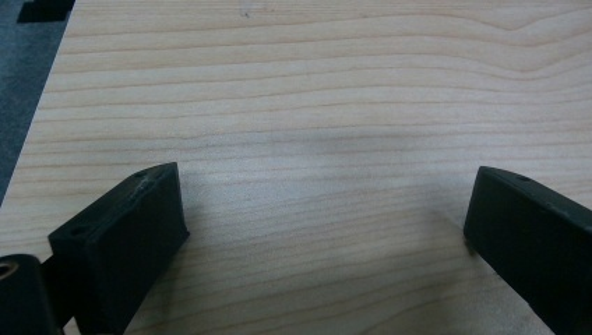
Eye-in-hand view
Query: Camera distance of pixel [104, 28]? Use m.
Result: Estimated at 0.139 meters.
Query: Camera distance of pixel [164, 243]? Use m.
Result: Estimated at 0.077 meters.
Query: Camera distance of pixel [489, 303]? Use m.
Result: Estimated at 0.090 meters.
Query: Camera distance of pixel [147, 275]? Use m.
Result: Estimated at 0.071 meters.
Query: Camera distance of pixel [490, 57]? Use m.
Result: Estimated at 0.131 meters.
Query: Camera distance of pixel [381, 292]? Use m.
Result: Estimated at 0.092 meters.
